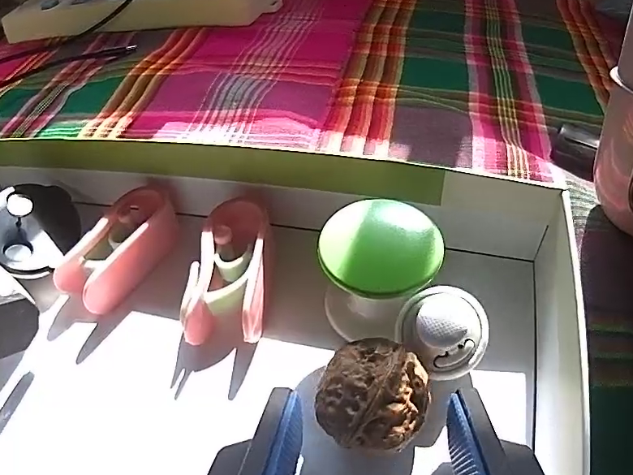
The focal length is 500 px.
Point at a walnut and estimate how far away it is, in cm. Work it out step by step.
Location: (371, 399)
Edge pixels: (317, 390), (429, 396)
Size in the image = sqrt((429 - 317)^2 + (396 - 390)^2) = 112 px
Physical size ≈ 2.7 cm
Distance = focal length * physical size / size in the image = 500 * 2.7 / 112 = 12.1 cm
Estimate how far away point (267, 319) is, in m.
0.15
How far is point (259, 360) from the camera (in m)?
0.15
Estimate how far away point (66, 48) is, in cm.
30.4
